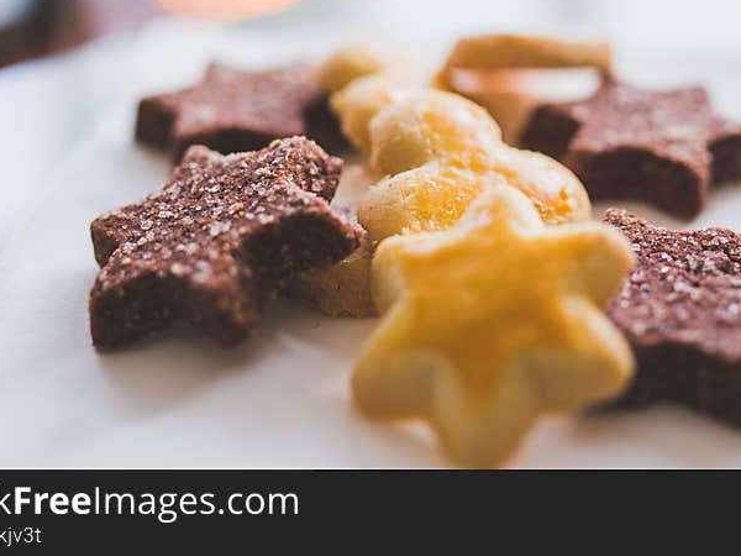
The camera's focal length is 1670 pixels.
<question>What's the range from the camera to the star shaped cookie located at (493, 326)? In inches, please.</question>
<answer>10.1 inches</answer>
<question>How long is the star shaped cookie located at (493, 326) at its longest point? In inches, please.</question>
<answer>1.9 inches</answer>
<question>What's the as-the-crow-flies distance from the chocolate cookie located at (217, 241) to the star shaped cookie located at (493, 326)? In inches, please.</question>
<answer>2.0 inches</answer>
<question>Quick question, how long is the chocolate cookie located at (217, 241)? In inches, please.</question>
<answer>1.9 inches</answer>
